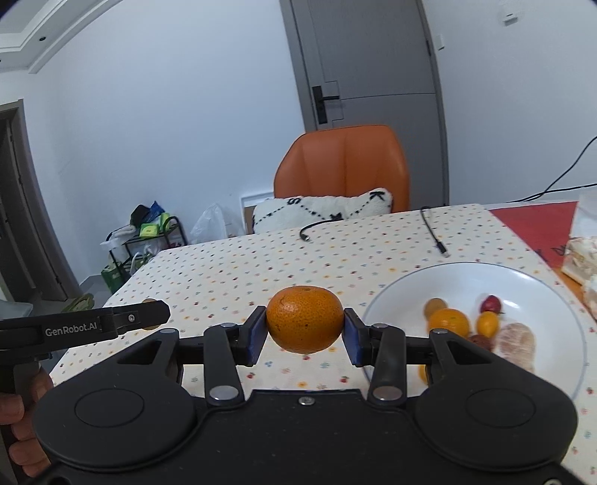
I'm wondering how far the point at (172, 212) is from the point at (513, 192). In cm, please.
Approx. 207.4 cm
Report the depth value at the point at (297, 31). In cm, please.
Approx. 129.9 cm
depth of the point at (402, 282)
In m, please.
Approx. 0.271 m
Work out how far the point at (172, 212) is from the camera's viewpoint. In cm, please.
Approx. 185.4 cm
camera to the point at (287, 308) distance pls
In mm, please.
Approx. 120 mm
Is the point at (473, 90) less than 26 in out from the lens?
No
